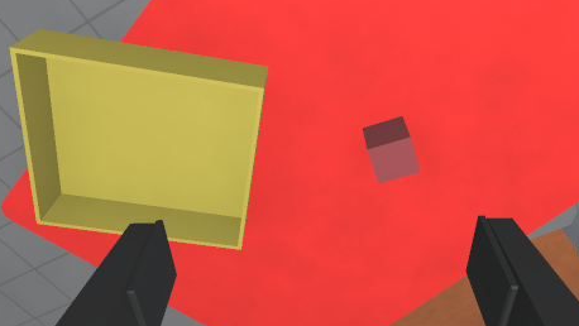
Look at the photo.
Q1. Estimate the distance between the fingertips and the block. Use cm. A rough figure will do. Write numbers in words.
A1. twenty-two centimetres

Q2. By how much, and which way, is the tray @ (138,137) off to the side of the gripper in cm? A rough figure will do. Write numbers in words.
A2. left thirteen centimetres

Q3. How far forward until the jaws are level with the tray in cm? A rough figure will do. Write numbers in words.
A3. twenty-one centimetres

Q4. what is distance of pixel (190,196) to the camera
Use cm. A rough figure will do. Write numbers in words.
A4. thirty-seven centimetres

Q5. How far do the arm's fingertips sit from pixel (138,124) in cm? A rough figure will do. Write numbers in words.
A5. twenty-six centimetres

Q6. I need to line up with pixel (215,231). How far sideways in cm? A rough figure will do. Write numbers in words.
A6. left eight centimetres

